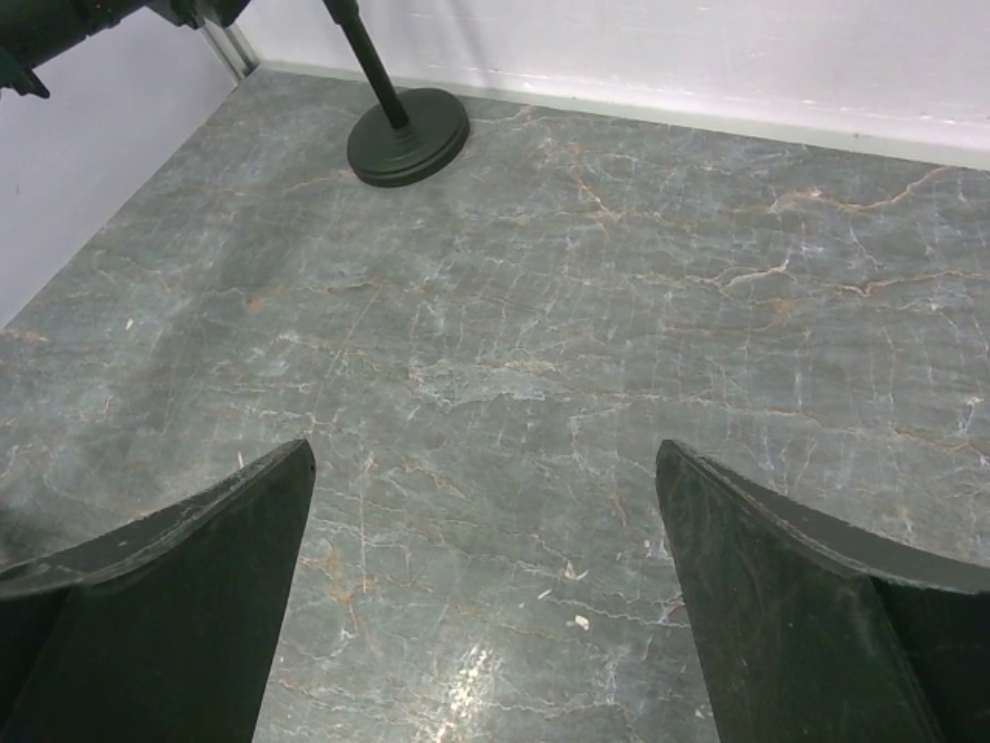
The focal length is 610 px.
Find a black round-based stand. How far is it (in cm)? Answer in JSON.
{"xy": [387, 155], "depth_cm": 51.3}
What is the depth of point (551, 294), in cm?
40.9
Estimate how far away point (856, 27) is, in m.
0.371
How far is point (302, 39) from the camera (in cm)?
65.8
